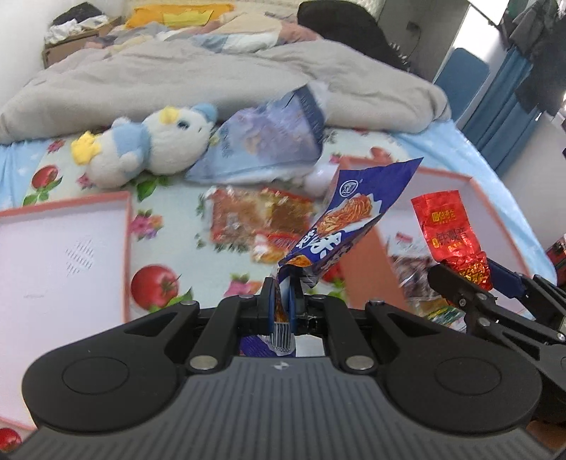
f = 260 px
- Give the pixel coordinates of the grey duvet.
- x=198, y=74
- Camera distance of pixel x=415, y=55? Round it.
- about 165 centimetres
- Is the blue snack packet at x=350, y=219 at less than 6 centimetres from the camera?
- no
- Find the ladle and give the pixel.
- no ladle in view
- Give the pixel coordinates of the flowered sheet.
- x=170, y=226
